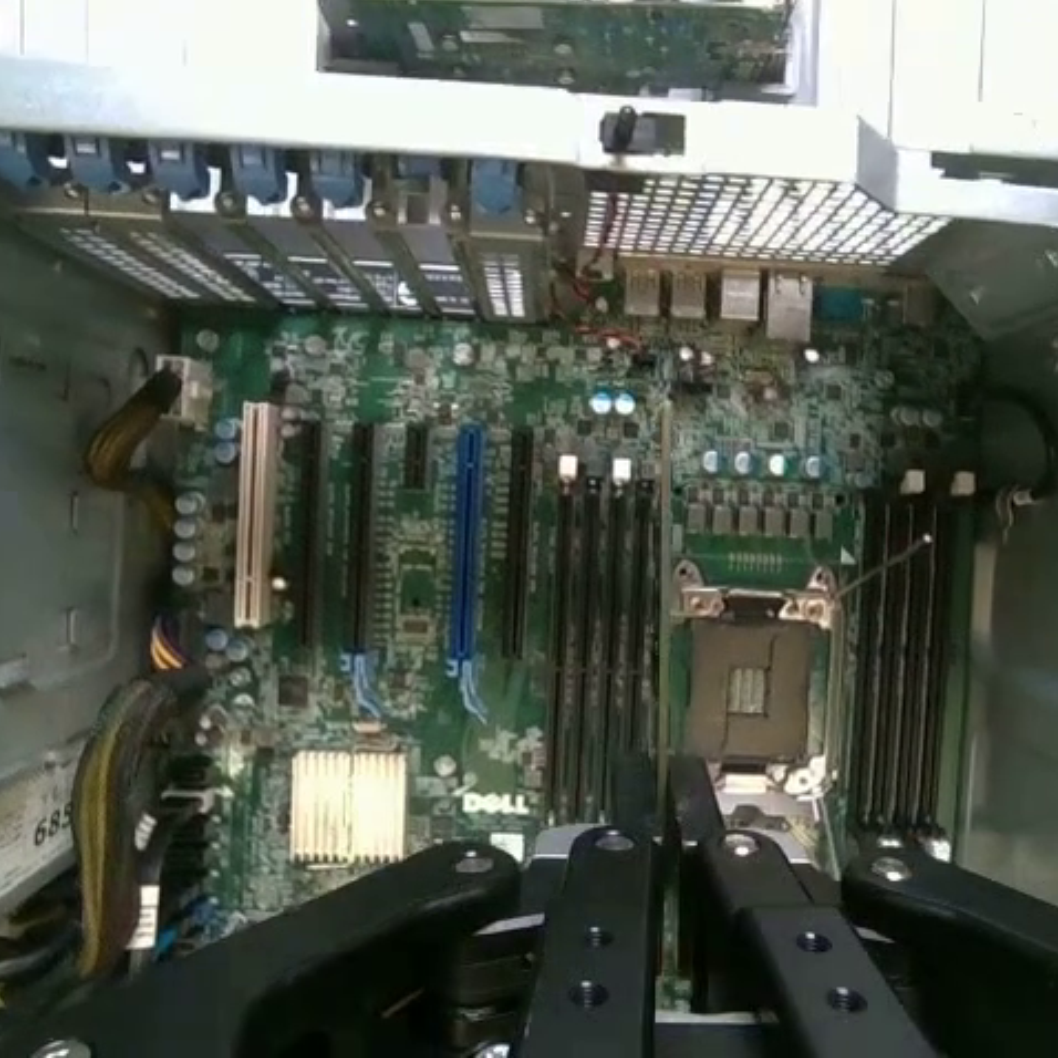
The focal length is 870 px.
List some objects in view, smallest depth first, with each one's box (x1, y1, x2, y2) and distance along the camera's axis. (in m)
1. black cable bundle: [73, 668, 204, 978], 0.267 m
2. black cable bundle: [84, 370, 181, 531], 0.279 m
3. white expansion slot: [235, 403, 281, 629], 0.333 m
4. blue expansion slot: [447, 425, 487, 722], 0.341 m
5. black memory slot: [403, 423, 429, 491], 0.342 m
6. black memory slot: [294, 421, 328, 649], 0.343 m
7. black memory slot: [502, 427, 536, 660], 0.343 m
8. black memory slot: [343, 423, 376, 653], 0.344 m
9. black memory slot: [604, 485, 637, 761], 0.348 m
10. green computer motherboard: [177, 290, 976, 927], 0.349 m
11. black memory slot: [544, 480, 575, 823], 0.350 m
12. black memory slot: [573, 478, 604, 821], 0.351 m
13. black memory slot: [622, 480, 660, 750], 0.352 m
14. black memory slot: [921, 502, 967, 828], 0.355 m
15. black memory slot: [852, 494, 885, 828], 0.357 m
16. black memory slot: [879, 498, 914, 828], 0.358 m
17. black memory slot: [901, 500, 936, 830], 0.359 m

